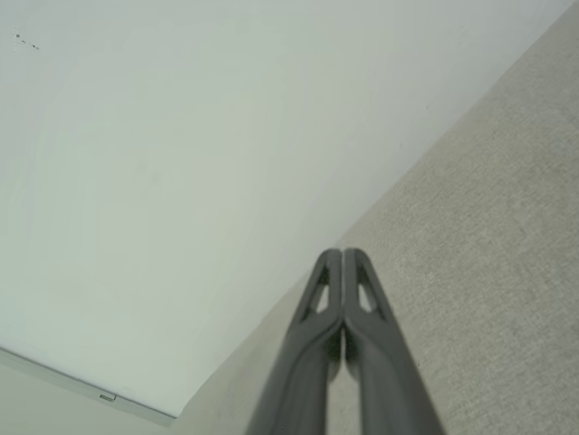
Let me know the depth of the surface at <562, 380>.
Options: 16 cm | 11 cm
16 cm
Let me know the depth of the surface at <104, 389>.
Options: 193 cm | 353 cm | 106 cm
106 cm
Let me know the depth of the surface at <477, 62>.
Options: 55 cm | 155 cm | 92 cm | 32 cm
55 cm
